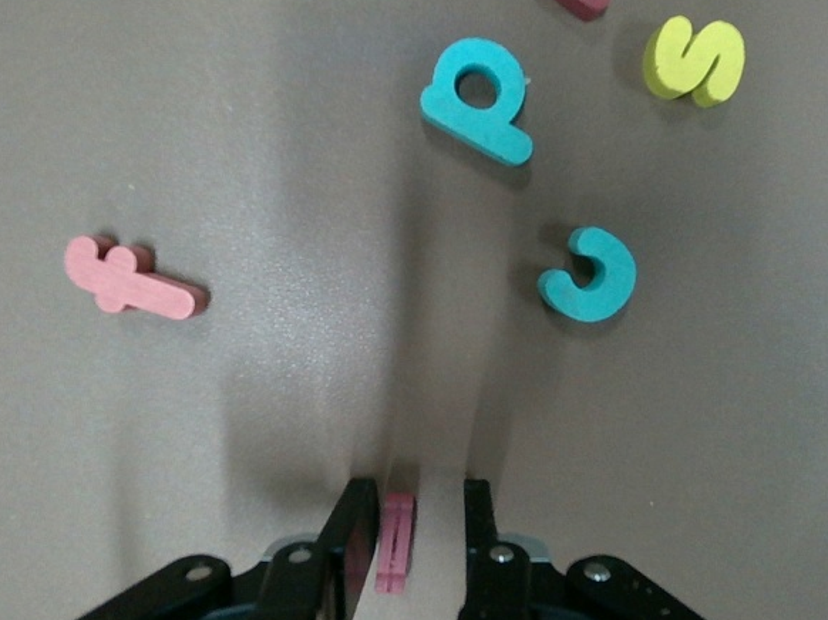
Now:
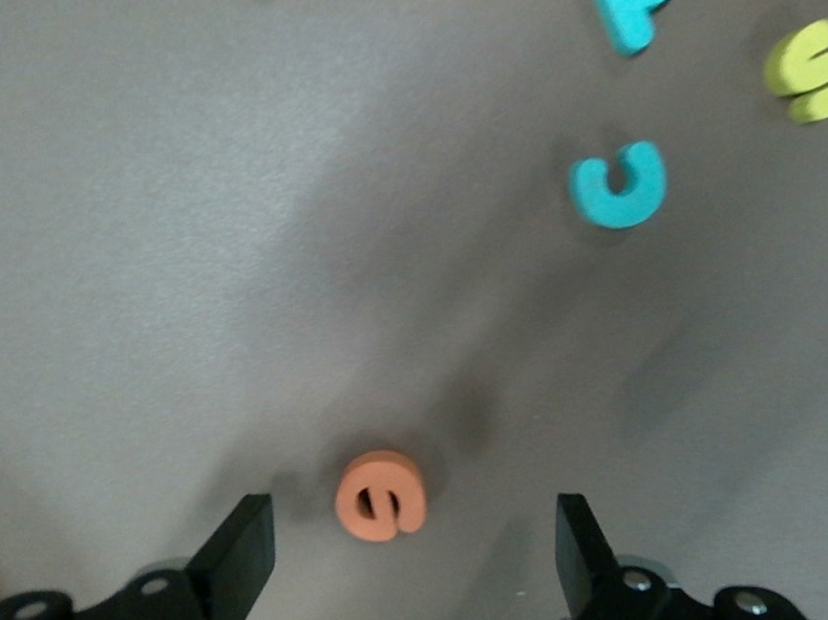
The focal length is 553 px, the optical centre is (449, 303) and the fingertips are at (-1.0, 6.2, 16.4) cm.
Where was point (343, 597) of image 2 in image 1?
out of view
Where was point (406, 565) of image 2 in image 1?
out of view
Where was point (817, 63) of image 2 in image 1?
[691, 54]
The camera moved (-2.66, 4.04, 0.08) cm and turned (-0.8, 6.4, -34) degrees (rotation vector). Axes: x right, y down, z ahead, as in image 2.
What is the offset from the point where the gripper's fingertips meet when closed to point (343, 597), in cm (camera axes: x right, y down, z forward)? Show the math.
Same point in image 1: out of view, so can't triangulate
Depth by eye: about 16.9 cm
Right of the camera = (x - centre x) * depth / focal length = (343 - 449) * 16.9 / 553 = -3.2 cm
Down from the camera = (y - centre y) * depth / focal length = (597 - 303) * 16.9 / 553 = 9.0 cm
Offset = (right, down, depth) - fingertips = (-3.2, 9.0, 16.9) - (-1.0, 6.2, 16.4) = (-2.2, 2.8, 0.5) cm
Between the fingers? no
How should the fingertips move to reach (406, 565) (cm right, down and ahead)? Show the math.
Same point in image 1: out of view, so can't triangulate
Depth by eye: about 16.9 cm
Right of the camera = (x - centre x) * depth / focal length = (406 - 449) * 16.9 / 553 = -1.3 cm
Down from the camera = (y - centre y) * depth / focal length = (565 - 303) * 16.9 / 553 = 8.0 cm
Offset = (right, down, depth) - fingertips = (-1.3, 8.0, 16.9) - (-1.0, 6.2, 16.4) = (-0.3, 1.8, 0.5) cm
Between the fingers? no
